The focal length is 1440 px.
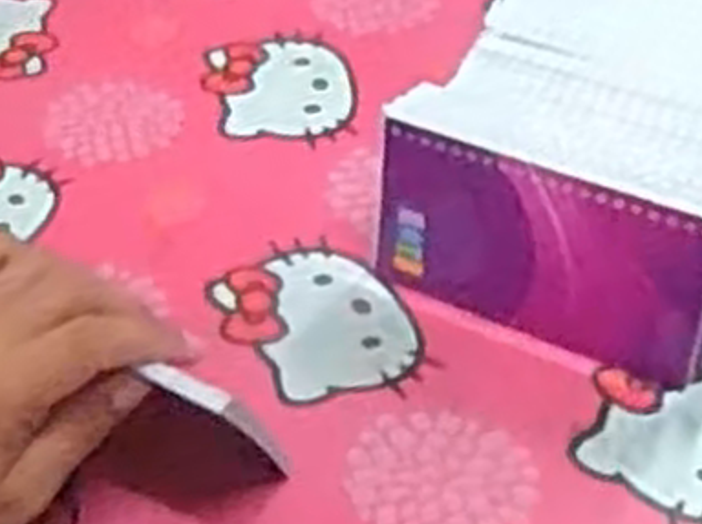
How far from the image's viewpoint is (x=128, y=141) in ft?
2.19

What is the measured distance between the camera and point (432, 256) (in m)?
0.58

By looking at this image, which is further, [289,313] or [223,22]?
[223,22]

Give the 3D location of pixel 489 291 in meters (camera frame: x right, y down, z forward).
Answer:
(0.053, 0.011, 0.571)

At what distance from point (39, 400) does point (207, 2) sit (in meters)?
0.34

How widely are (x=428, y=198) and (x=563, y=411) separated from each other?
9.5cm

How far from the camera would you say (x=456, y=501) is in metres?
0.52

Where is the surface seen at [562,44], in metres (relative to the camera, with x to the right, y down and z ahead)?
(0.084, -0.087, 0.582)

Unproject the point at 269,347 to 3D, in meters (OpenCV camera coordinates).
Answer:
(-0.032, 0.034, 0.572)

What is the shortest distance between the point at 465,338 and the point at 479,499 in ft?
0.25

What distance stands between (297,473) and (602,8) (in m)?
0.23

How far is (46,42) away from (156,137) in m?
0.10

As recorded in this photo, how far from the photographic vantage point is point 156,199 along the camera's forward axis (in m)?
0.64

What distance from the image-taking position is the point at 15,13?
29.24 inches

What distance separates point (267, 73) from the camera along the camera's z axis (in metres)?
0.70

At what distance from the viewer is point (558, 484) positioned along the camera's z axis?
0.53 meters

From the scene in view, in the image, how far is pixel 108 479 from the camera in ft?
1.72

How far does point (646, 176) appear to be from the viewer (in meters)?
0.52

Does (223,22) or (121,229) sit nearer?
(121,229)

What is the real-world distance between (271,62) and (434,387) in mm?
226
